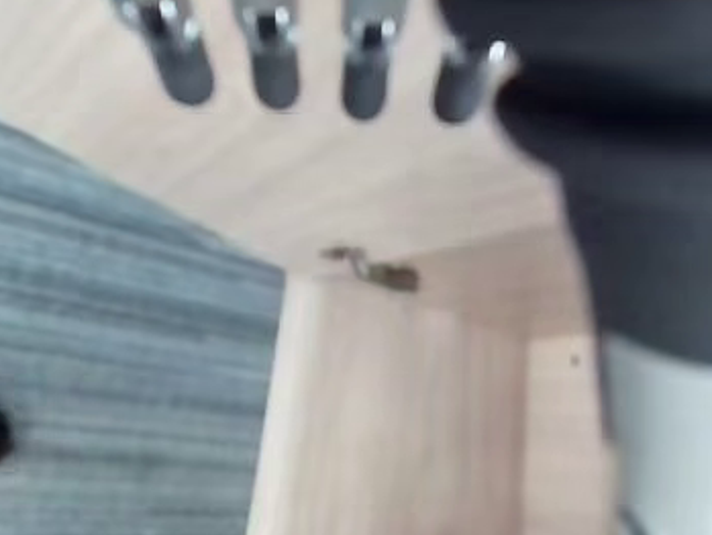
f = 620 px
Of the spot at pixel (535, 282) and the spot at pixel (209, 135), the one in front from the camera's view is the spot at pixel (209, 135).
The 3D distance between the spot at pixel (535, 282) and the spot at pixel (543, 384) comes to 13.7 in.
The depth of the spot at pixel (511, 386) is 33.1 in.
